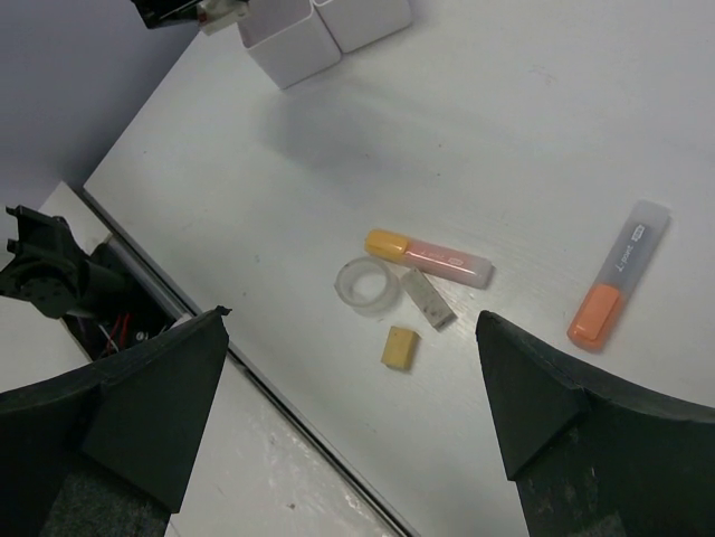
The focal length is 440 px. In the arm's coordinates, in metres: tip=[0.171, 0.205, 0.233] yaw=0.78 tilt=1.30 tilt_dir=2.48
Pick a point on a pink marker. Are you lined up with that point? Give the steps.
Pink marker: at (448, 263)
Going straight down, the gripper lands at: (484, 394)
Offset right in the picture ≈ -0.018 m
Offset up in the picture ≈ 0.105 m
Picture right, in the arm's axes = (cos(yaw), sin(yaw)) = (cos(0.78), sin(0.78)) = (0.711, 0.703)
Picture up, in the arm's axes = (-sin(yaw), cos(yaw)) = (-0.703, 0.711)
Move = offset right × picture right + offset up × picture up = -0.018 × (0.711, 0.703) + 0.105 × (-0.703, 0.711) = (-0.087, 0.062) m
New position = tip + move = (0.171, 0.205) + (-0.087, 0.062) = (0.084, 0.267) m
Length of the move = √((-0.087)² + 0.062²) = 0.107 m
Lined up (within 0.02 m)? 0.107 ≥ 0.02, so no
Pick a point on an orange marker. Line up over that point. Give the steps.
Orange marker: at (631, 252)
Going straight down, the gripper lands at: (484, 394)
Offset right in the picture ≈ 0.115 m
Offset up in the picture ≈ 0.090 m
Picture right, in the arm's axes = (cos(yaw), sin(yaw)) = (cos(0.78), sin(0.78)) = (0.711, 0.703)
Picture up, in the arm's axes = (-sin(yaw), cos(yaw)) = (-0.703, 0.711)
Move = offset right × picture right + offset up × picture up = 0.115 × (0.711, 0.703) + 0.090 × (-0.703, 0.711) = (0.018, 0.145) m
New position = tip + move = (0.171, 0.205) + (0.018, 0.145) = (0.189, 0.350) m
Length of the move = √(0.018² + 0.145²) = 0.146 m
Lined up to begin with (within 0.02 m)? 0.146 ≥ 0.02, so no
